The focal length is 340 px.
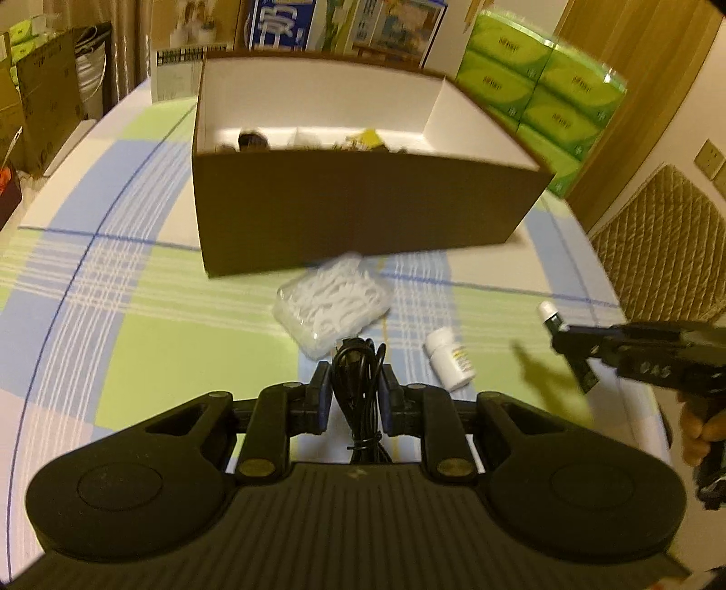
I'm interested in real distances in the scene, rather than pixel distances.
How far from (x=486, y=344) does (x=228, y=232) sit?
240mm

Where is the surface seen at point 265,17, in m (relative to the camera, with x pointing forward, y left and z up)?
(0.357, 0.132, 0.392)

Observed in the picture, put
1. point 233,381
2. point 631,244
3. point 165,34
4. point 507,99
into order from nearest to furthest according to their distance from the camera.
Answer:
1. point 233,381
2. point 165,34
3. point 507,99
4. point 631,244

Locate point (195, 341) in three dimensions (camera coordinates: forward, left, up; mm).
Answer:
(230, 120, -39)

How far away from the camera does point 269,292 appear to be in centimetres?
27.3

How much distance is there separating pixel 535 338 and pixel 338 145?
337mm

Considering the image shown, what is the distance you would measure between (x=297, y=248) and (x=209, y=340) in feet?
0.335

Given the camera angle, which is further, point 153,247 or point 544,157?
point 544,157

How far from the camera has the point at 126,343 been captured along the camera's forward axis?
8.30 inches

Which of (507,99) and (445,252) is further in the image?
(507,99)

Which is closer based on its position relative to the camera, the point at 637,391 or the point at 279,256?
the point at 279,256

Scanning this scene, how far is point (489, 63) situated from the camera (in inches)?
16.82

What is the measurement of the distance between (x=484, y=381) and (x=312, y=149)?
229mm

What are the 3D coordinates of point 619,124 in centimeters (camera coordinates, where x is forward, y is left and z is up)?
(59.1, -67.2, 42.0)

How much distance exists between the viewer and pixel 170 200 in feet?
0.990

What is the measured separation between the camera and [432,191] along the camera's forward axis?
0.267 meters

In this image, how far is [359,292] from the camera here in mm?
267

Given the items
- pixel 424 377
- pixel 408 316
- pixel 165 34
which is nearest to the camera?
pixel 424 377

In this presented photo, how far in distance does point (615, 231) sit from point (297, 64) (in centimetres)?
90.4

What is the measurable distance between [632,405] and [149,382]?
0.494 meters

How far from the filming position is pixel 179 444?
2.44 inches

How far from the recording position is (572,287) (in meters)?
0.379

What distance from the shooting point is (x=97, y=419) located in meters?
0.170
